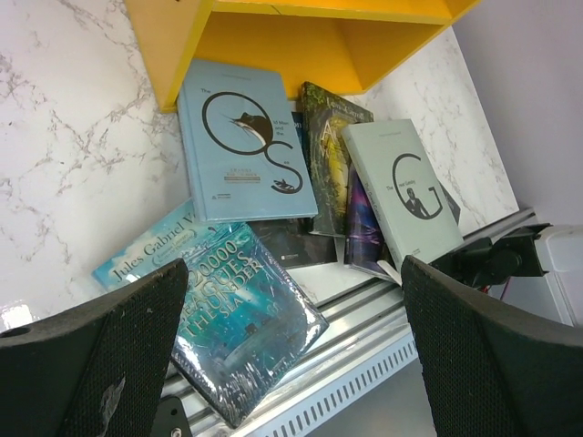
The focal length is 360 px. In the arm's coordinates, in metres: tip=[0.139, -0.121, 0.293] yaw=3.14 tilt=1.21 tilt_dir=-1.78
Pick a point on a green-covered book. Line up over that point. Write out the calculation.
Green-covered book: at (329, 113)
Where the gripper would land: (171, 299)
Error right in the image ~ 0.189 m
Error up in the image ~ 0.264 m
Image right, in the arm's axes = (cos(yaw), sin(yaw)) = (cos(3.14), sin(3.14)) = (-1.000, 0.002)
Image up, in the arm's axes = (-sin(yaw), cos(yaw)) = (-0.002, -1.000)
Move = error right * image right + error up * image up = 0.189 * (-1.000, 0.002) + 0.264 * (-0.002, -1.000) = (-0.190, -0.264) m
Goal = tip + move = (0.139, -0.121) + (-0.190, -0.264) = (-0.051, -0.385) m
Distance to move = sqrt((-0.190)**2 + (-0.264)**2) = 0.325 m
Lined up to begin with (within 0.02 m)? 0.325 >= 0.02, so no
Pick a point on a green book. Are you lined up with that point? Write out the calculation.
Green book: at (407, 199)
Where the gripper would land: (171, 299)
Error right in the image ~ 0.297 m
Error up in the image ~ 0.140 m
Image right, in the arm's axes = (cos(yaw), sin(yaw)) = (cos(3.14), sin(3.14)) = (-1.000, 0.002)
Image up, in the arm's axes = (-sin(yaw), cos(yaw)) = (-0.002, -1.000)
Move = error right * image right + error up * image up = 0.297 * (-1.000, 0.002) + 0.140 * (-0.002, -1.000) = (-0.297, -0.139) m
Goal = tip + move = (0.139, -0.121) + (-0.297, -0.139) = (-0.158, -0.260) m
Distance to move = sqrt((-0.297)**2 + (-0.139)**2) = 0.328 m
Lined up (within 0.02 m)? 0.328 >= 0.02, so no
